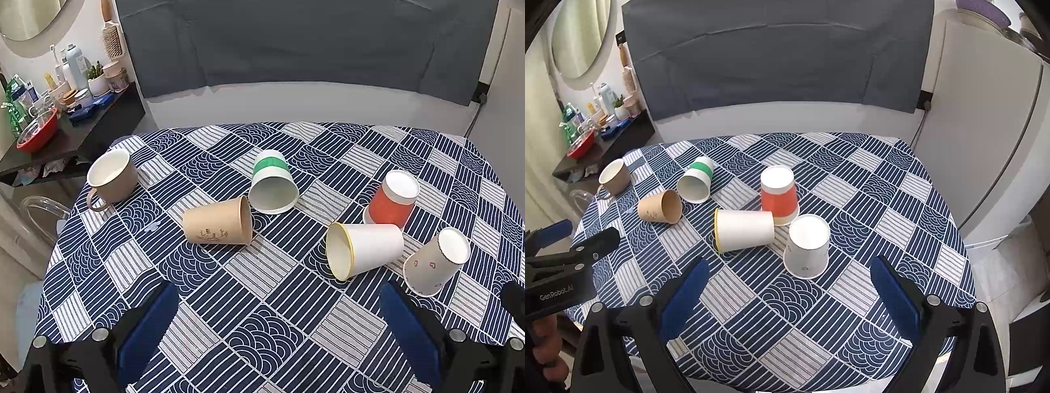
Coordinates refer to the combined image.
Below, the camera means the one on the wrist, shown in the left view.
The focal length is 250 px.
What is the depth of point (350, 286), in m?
0.31
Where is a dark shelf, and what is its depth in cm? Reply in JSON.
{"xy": [72, 140], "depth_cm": 45.7}
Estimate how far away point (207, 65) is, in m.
0.61
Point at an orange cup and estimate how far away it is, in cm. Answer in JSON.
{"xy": [394, 201], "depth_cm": 30.1}
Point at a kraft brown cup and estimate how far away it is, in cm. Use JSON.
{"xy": [218, 223], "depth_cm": 30.9}
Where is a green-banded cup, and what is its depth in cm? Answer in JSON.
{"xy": [272, 185], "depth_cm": 36.0}
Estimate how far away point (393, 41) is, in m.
0.52
